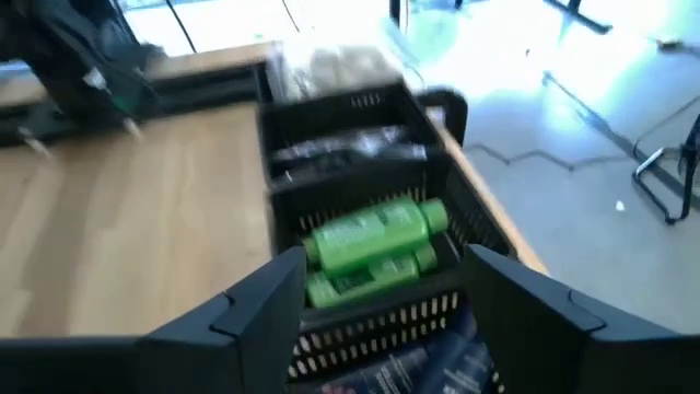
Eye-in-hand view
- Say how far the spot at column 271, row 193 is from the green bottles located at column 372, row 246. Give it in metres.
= 0.089
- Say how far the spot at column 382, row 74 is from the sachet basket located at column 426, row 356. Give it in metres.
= 0.262
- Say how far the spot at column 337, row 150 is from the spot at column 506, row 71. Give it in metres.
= 2.139
